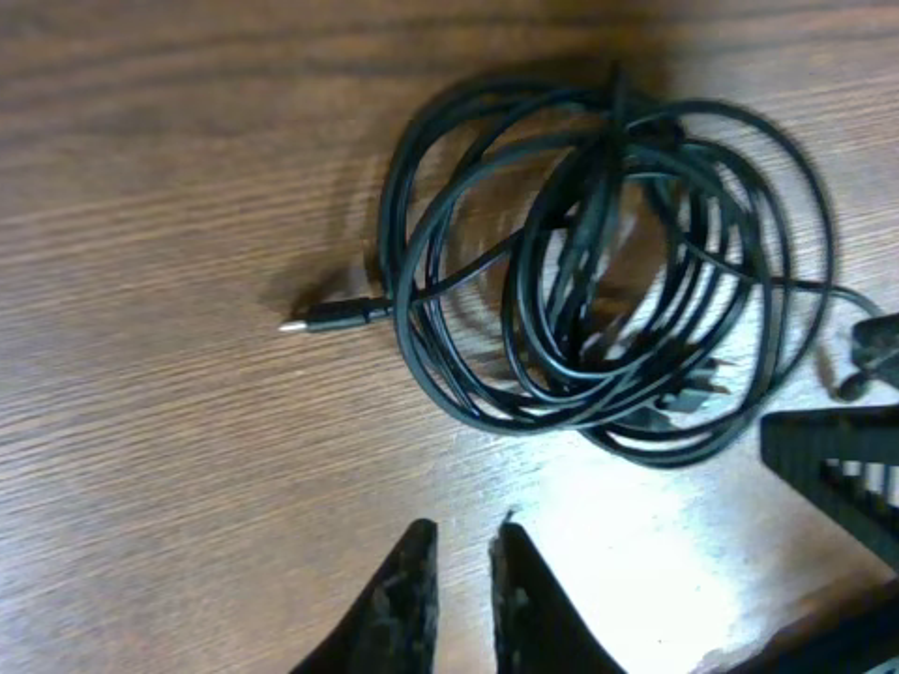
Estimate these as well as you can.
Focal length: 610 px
Operator: Q: fingertip offset to the small connector at column 343, row 315 in gripper frame?
Robot: left by 1.4 inches, up by 0.3 inches, forward by 3.0 inches
